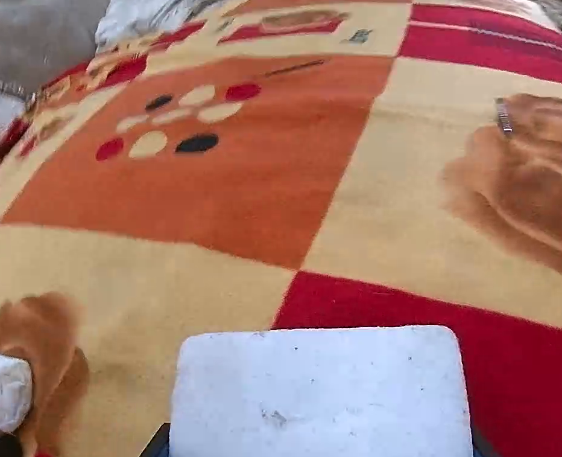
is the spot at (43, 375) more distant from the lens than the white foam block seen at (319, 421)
yes
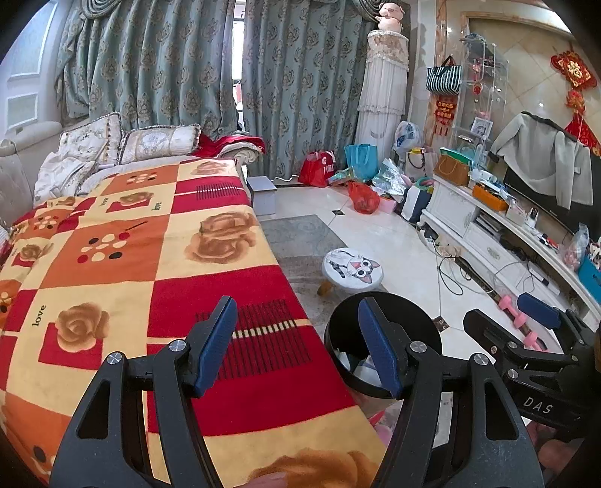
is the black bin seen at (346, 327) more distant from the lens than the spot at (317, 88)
no
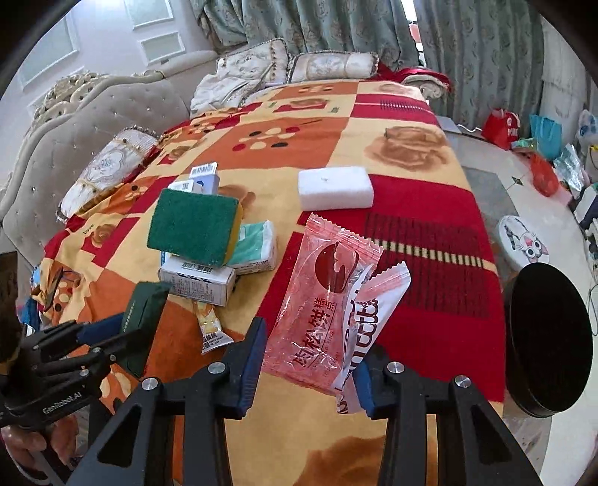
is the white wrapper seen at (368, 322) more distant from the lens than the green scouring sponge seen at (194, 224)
no
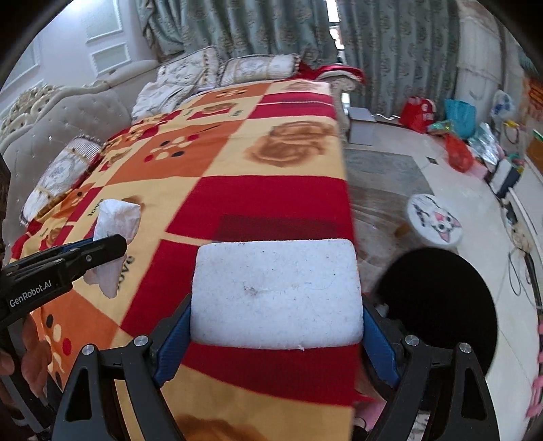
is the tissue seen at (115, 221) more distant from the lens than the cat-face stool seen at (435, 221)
no
